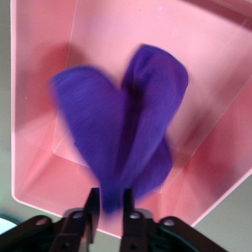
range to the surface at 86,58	26.1 cm.
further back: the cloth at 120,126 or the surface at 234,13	The surface at 234,13.
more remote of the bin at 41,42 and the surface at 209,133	The surface at 209,133.
